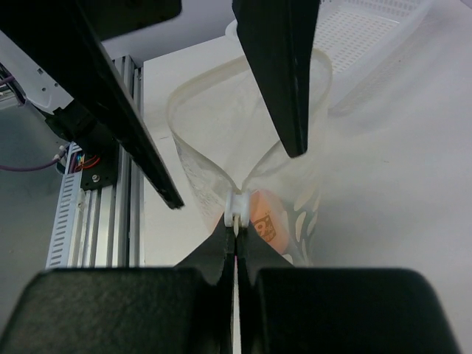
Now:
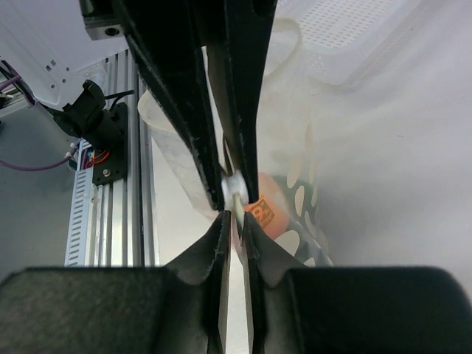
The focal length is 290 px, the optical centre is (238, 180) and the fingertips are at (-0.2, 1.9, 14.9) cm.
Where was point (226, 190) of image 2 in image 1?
[228, 207]
